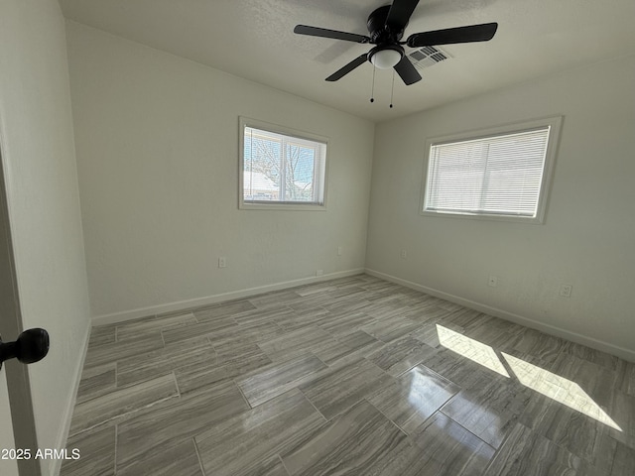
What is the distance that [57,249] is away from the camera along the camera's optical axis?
1369 millimetres

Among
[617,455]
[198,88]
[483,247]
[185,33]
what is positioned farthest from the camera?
[483,247]

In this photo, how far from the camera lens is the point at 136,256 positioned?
240cm

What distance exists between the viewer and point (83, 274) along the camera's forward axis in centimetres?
208

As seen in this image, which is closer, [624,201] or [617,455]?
[617,455]

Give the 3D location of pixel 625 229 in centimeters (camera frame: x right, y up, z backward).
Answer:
(264, 7, -214)

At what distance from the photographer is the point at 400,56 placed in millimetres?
1744

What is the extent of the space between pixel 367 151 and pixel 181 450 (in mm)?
4088

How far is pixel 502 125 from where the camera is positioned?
2760 millimetres

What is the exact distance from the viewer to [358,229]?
4.28 m

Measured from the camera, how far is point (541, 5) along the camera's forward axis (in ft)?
5.28

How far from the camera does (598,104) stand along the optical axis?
2217 mm

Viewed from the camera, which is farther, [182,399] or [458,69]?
[458,69]

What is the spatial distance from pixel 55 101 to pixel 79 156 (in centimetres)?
63

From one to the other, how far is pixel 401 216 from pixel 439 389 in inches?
102

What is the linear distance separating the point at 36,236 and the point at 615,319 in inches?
160

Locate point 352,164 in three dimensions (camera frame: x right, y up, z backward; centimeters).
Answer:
(56, 117, -396)

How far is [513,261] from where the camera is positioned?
277 centimetres

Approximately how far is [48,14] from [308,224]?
2.82 meters

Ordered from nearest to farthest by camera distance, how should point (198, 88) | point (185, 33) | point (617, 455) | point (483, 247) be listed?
point (617, 455) → point (185, 33) → point (198, 88) → point (483, 247)

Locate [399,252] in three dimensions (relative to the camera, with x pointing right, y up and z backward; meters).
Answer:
(1.28, -0.23, -3.91)

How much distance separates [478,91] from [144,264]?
4.04 m

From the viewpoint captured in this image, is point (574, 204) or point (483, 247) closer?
point (574, 204)
